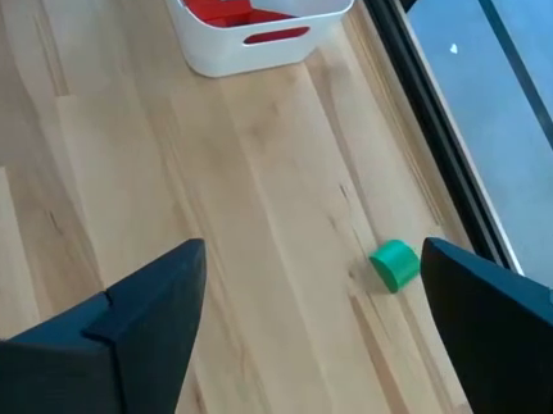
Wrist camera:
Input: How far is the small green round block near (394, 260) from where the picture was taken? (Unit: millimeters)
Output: Roughly 353mm.
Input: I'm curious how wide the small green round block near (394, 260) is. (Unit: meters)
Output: Roughly 0.034m.
